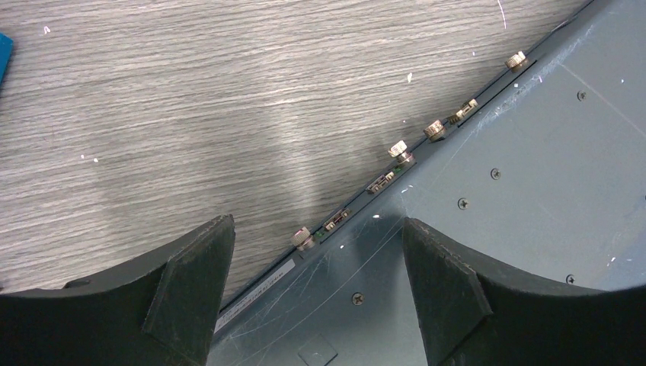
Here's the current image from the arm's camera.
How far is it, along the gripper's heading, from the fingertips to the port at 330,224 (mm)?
8

